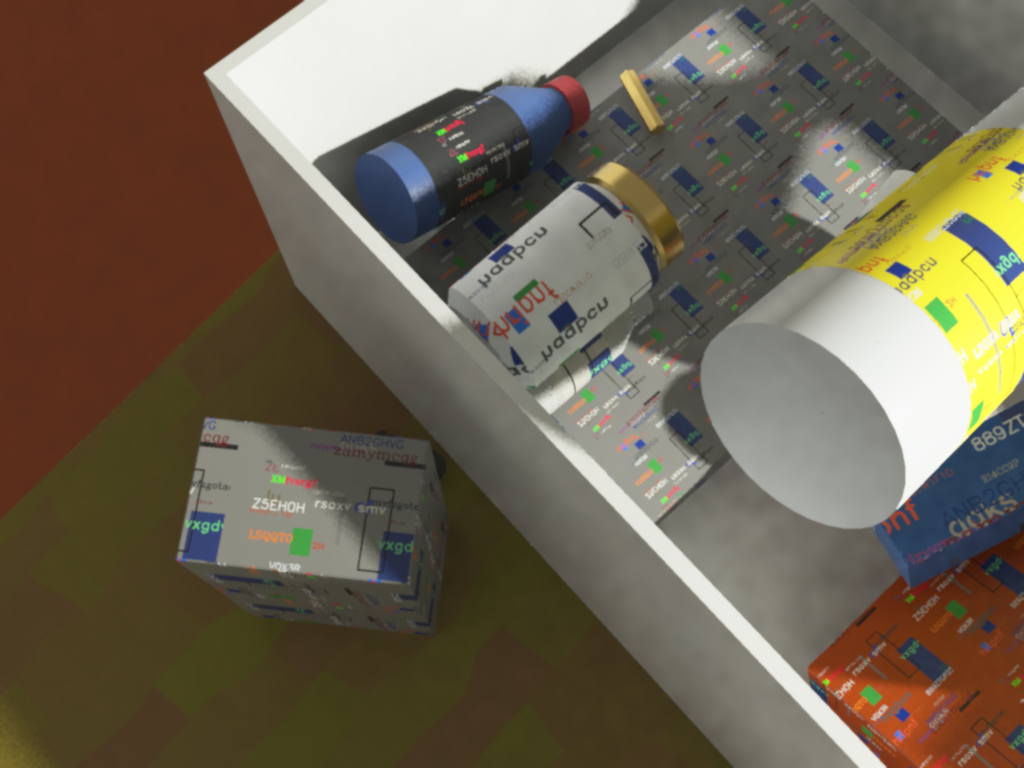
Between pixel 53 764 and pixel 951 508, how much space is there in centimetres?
47.2

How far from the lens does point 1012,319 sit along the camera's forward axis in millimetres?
423

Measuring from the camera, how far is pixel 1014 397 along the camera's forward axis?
2.244 ft

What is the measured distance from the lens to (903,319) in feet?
1.324

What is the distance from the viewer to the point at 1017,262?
429mm

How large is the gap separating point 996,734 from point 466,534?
0.284 metres

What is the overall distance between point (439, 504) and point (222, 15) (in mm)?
1457

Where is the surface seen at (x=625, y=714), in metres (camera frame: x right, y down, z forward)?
(0.060, 0.175, 0.629)

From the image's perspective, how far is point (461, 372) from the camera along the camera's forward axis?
49.7 cm

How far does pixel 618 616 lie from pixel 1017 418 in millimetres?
213

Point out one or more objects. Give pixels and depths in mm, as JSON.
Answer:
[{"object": "box", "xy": [318, 525], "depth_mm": 502}, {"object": "jar", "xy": [568, 272], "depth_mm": 533}]

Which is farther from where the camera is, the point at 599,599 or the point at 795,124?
the point at 795,124

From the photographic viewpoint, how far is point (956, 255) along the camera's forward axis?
423 mm

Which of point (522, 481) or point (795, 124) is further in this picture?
point (795, 124)

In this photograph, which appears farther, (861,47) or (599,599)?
(861,47)

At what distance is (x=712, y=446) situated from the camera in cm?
61.8

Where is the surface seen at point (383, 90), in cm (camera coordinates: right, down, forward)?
(-6.5, -14.9, 60.5)

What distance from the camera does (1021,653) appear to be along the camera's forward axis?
55.4 centimetres
